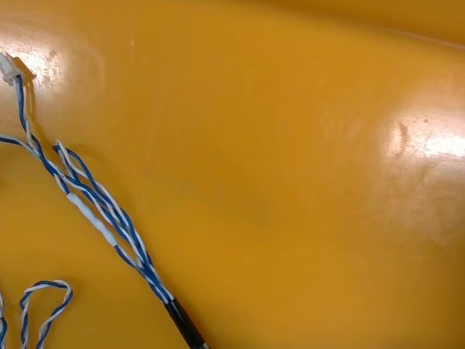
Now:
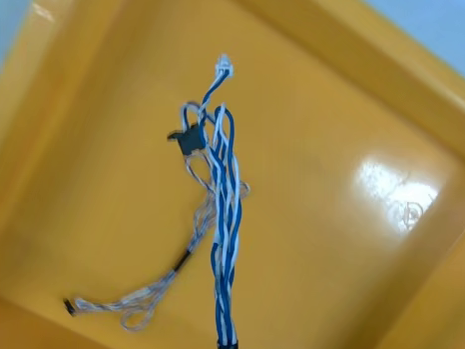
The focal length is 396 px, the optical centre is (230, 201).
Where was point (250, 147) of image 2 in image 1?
[40, 201]
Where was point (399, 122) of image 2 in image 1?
[333, 31]
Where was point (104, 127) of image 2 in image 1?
out of view
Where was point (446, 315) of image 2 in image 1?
out of view
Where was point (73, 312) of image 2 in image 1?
out of view
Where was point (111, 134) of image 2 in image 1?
out of view
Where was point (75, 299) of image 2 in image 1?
out of view
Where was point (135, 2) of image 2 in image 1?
out of view
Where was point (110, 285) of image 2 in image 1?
out of view
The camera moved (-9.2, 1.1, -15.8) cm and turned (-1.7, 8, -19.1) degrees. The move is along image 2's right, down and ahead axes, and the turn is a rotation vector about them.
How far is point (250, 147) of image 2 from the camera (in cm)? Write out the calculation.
Same point in image 1: (40, 201)
Lens distortion: small
Without the rotation = (40, 201) rotated by (1.7, -8, 19.1) degrees = (-19, 112)
Parallax in x = -19 - 250 = -269 px
Pixels from centre = -19 - 230 = -249 px
Depth = (focal length × move right - pixels from centre × move ahead) / parallax = (396 × (-9.2) - (-249) × (-15.8)) / (-269) = (-3643.2 - 3934.2) / (-269) = -7577.4 / (-269) = 28.2 cm
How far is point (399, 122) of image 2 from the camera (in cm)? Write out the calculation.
Same point in image 1: (333, 31)
Lens distortion: small
Without the rotation = (333, 31) rotated by (1.7, -8, 19.1) degrees = (328, 57)
Parallax in x = 328 - 399 = -71 px
Pixels from centre = 328 - 230 = 98 px
Depth = (focal length × move right - pixels from centre × move ahead) / parallax = (396 × (-9.2) - 98 × (-15.8)) / (-71) = (-3643.2 - (-1548.4)) / (-71) = -2094.8 / (-71) = 29.5 cm
